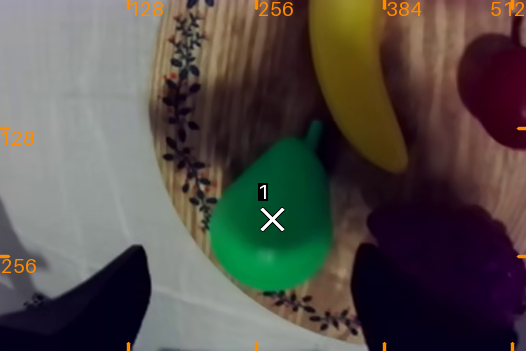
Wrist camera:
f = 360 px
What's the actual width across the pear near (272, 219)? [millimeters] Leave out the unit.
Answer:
63
